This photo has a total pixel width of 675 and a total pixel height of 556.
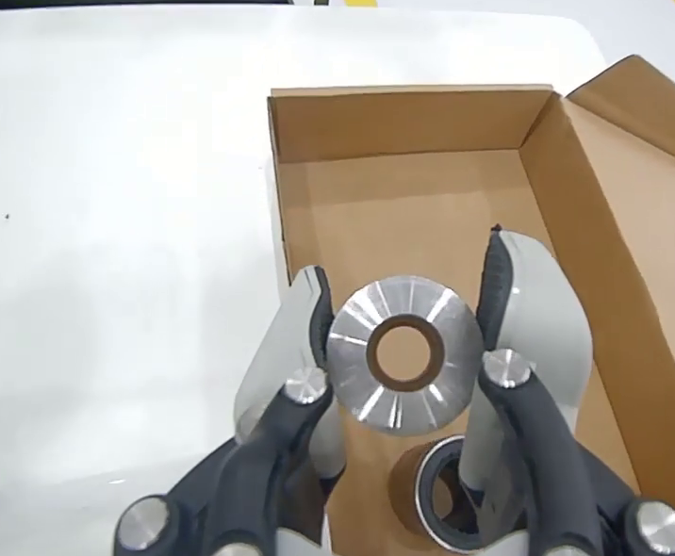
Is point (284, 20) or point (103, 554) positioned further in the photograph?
point (284, 20)

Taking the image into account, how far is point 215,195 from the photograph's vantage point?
0.342 m

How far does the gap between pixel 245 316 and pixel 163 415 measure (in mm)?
73

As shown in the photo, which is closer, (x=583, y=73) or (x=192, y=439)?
(x=192, y=439)

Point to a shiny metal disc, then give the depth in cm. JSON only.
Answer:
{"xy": [403, 314], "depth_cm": 11.4}

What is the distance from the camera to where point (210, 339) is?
302 mm

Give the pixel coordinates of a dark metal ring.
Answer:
[438,490]

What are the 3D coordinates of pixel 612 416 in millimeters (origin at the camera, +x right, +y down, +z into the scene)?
(185, 96, 280)

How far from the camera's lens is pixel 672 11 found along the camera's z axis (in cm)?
148.0

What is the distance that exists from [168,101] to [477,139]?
244mm

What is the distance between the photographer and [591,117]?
0.323m

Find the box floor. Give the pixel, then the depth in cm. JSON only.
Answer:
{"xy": [419, 194], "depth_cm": 34.4}

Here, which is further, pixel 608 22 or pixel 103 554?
pixel 608 22

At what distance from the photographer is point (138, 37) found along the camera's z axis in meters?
0.398

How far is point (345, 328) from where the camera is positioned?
0.115m

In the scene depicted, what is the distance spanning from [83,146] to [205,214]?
0.104 meters

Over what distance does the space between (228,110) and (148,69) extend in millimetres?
75

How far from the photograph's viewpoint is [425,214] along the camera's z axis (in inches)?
13.31

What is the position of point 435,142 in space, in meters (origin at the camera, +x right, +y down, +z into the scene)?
(0.074, -0.108, 0.349)

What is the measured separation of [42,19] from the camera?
400mm
